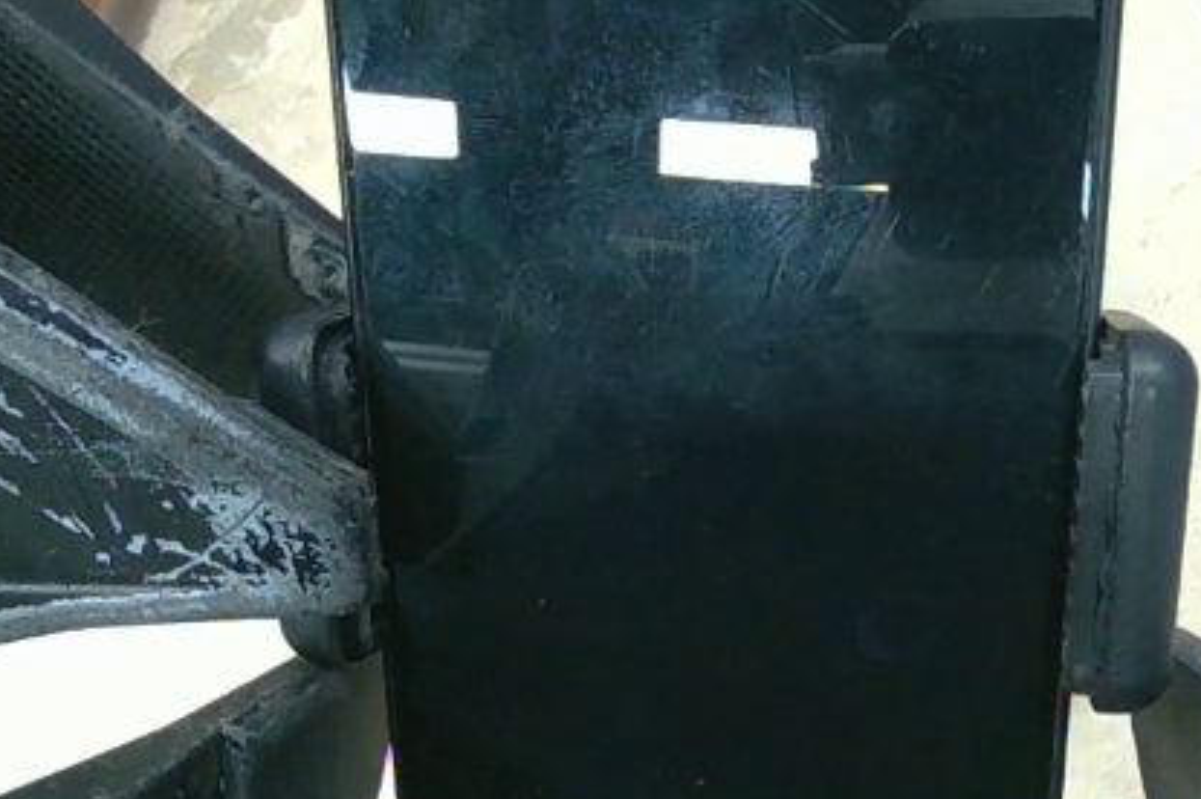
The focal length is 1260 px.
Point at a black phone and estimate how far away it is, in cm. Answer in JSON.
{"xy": [727, 30], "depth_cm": 10.8}
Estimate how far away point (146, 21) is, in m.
0.440
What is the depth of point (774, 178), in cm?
11.1
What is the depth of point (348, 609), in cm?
12.2
